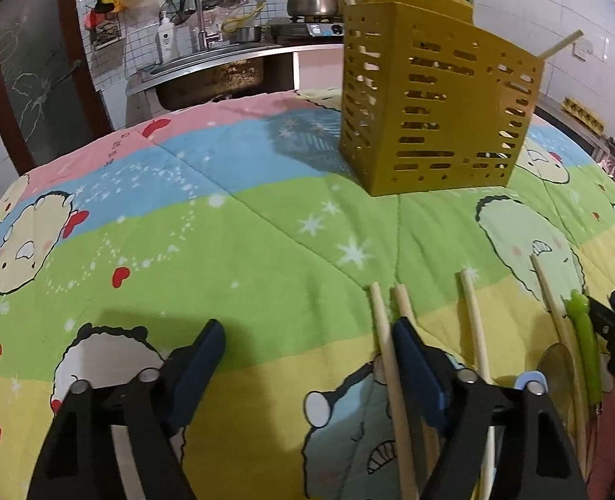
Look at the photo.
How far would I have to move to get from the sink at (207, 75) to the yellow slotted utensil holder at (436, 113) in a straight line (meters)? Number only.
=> 0.920
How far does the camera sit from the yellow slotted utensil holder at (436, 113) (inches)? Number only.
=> 5.4
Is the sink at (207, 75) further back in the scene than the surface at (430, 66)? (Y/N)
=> Y
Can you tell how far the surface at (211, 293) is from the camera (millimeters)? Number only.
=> 128
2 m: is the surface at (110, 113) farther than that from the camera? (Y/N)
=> N
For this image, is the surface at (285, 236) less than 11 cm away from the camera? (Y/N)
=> N
